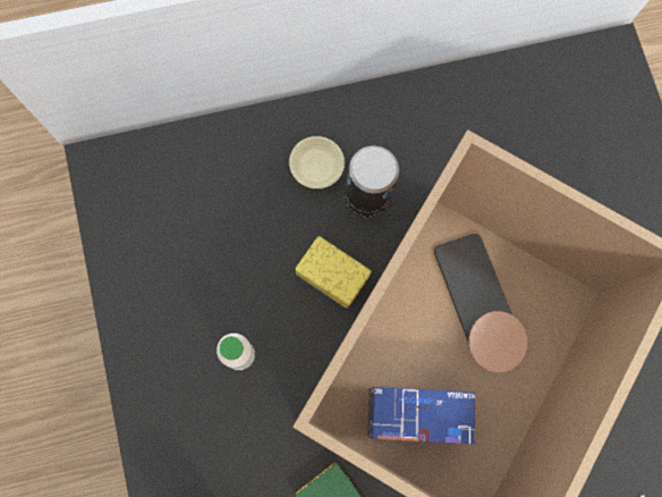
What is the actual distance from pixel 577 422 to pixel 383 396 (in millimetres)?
237

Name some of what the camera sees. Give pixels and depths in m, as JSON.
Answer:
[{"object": "bottle", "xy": [236, 352], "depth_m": 0.822}, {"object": "bowl", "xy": [316, 162], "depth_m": 0.997}, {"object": "box", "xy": [421, 415], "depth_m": 0.840}]

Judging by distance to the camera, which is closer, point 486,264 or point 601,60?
point 486,264

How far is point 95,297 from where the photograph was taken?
939 millimetres

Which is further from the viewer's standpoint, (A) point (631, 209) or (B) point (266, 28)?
(A) point (631, 209)

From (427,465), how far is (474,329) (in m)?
0.202

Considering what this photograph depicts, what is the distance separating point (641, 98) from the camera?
1.047 meters

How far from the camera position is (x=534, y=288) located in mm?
964

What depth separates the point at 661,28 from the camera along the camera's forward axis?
1877 mm

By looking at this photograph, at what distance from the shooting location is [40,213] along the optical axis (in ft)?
5.517

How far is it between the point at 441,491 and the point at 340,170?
1.582 ft

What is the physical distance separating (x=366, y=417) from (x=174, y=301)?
0.323 metres

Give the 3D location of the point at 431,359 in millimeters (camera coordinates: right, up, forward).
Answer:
(145, -159, 933)

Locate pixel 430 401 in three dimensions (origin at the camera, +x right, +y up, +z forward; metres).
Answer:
(0.130, -0.200, 0.845)

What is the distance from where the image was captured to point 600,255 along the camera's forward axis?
85.7 centimetres

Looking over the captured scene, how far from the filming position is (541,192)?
31.26 inches

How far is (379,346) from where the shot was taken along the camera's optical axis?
0.934 meters

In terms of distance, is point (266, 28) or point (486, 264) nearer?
point (266, 28)
